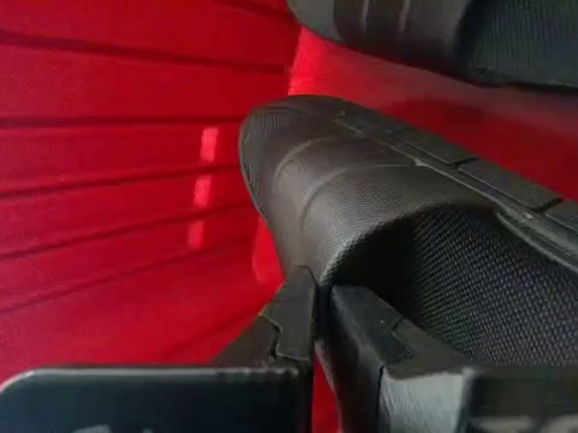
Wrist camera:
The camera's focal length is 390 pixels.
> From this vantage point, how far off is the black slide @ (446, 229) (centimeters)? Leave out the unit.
11.2
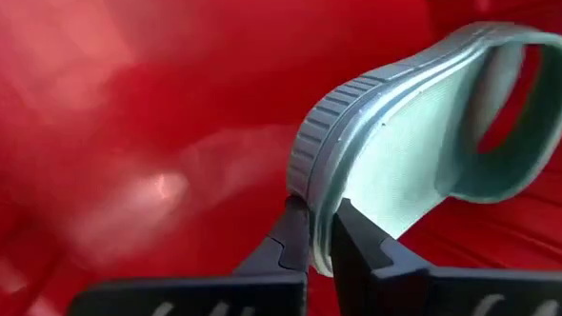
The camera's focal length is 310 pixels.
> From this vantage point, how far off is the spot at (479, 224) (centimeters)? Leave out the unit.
19.0
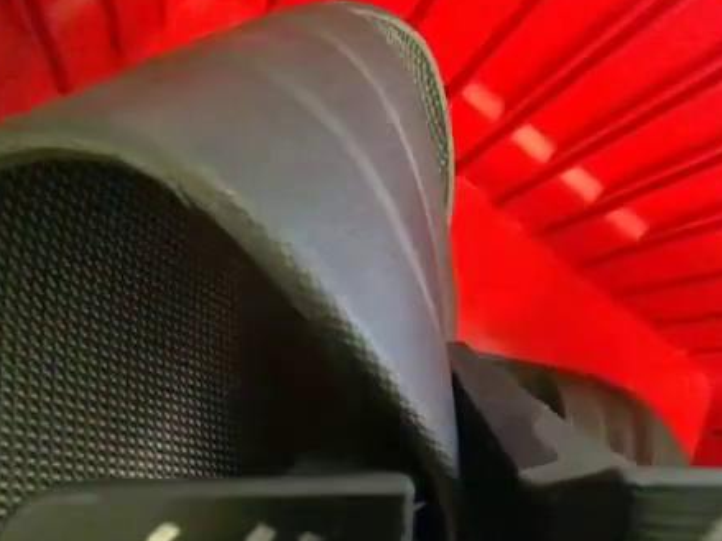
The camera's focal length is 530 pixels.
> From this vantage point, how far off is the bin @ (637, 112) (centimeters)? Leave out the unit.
21.6
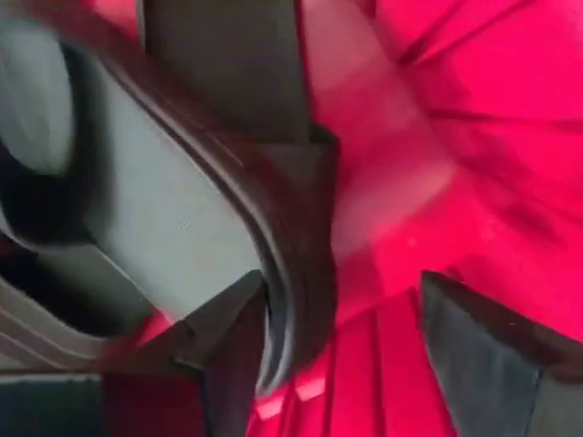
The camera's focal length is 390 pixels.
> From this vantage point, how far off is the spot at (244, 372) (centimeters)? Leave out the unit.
8.3
